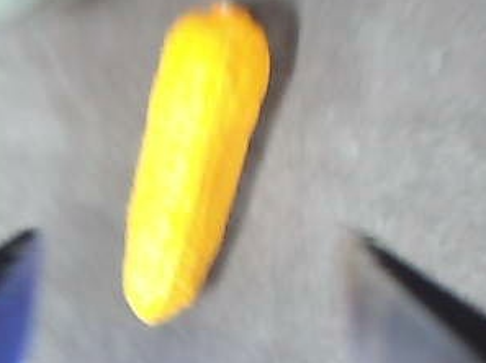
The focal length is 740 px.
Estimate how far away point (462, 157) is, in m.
0.267
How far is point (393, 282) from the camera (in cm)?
10.8
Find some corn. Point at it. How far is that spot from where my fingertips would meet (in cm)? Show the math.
Where the fingertips would meet: pixel (208, 282), depth ≈ 12.3 cm
Corn: pixel (213, 71), depth ≈ 28.4 cm
Ahead = object depth - fingertip depth = 28.4 - 12.3 = 16.1 cm
Right of the fingertips ≈ 0.3 cm
Down from the fingertips ≈ -4.3 cm
Distance = √(ahead² + right² + down²) = √(16.1² + 0.3² + (-4.3)²) = 16.7 cm
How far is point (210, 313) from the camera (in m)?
0.318
